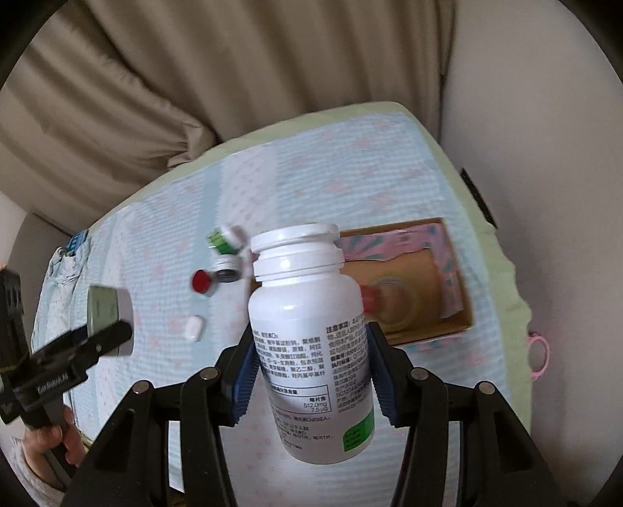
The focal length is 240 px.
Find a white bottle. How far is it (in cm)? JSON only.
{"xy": [306, 310], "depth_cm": 8.3}
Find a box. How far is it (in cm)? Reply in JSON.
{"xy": [416, 268], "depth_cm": 38.9}
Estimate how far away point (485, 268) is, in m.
0.351
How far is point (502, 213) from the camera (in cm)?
49.3
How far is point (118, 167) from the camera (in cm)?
72.2
